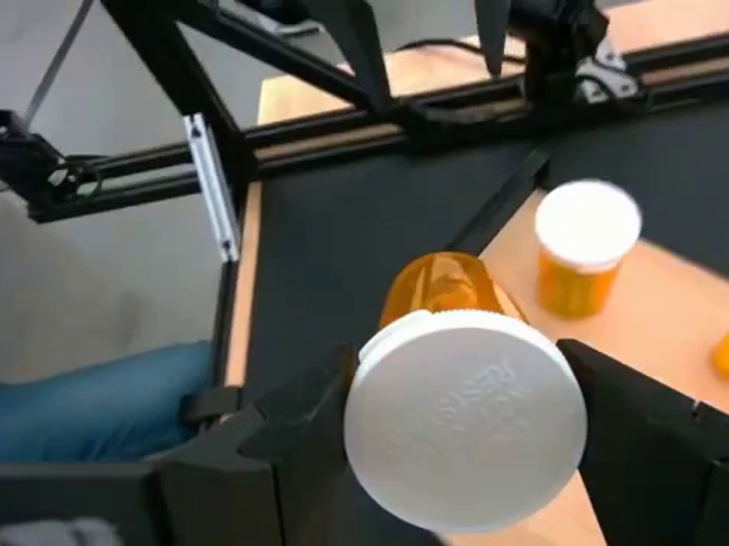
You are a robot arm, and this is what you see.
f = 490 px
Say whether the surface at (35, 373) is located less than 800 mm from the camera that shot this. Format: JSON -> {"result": false}
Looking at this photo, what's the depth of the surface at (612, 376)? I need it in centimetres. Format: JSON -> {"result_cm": 8.1}
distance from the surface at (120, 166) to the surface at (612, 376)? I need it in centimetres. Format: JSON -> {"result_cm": 66.1}
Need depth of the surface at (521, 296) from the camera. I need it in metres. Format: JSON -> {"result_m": 0.273}
